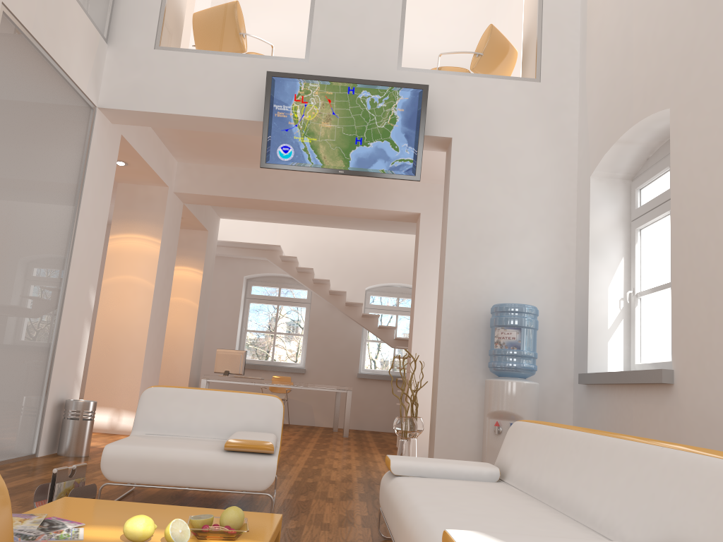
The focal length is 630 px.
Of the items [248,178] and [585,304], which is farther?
[248,178]

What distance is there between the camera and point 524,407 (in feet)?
15.4

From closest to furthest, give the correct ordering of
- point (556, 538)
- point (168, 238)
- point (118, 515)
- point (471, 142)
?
point (556, 538), point (118, 515), point (471, 142), point (168, 238)

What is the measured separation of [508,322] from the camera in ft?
15.9

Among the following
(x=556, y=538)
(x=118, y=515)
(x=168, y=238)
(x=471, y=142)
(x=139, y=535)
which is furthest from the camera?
(x=168, y=238)

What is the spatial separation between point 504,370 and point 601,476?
2.72 m

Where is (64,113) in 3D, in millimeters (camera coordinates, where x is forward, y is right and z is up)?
(4991, -2367, 1252)

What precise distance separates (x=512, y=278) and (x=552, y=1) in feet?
8.74

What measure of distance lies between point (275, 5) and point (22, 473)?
4.38 metres

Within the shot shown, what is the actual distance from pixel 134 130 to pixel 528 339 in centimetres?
444

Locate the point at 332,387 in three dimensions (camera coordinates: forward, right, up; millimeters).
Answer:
(9460, -443, -1765)

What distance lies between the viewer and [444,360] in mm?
5195

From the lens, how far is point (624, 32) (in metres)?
4.73

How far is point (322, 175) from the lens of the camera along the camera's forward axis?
8.02m

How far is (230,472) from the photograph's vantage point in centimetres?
331

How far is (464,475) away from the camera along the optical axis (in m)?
2.98

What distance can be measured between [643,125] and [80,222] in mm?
4551

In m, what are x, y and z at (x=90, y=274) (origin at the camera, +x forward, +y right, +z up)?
(5.69, -2.46, -0.03)

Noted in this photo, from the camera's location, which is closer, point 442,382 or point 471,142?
point 442,382

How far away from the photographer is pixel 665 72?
158 inches

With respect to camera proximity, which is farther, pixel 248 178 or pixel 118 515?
pixel 248 178

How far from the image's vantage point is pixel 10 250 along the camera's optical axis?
4376mm

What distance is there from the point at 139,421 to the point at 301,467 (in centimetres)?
214
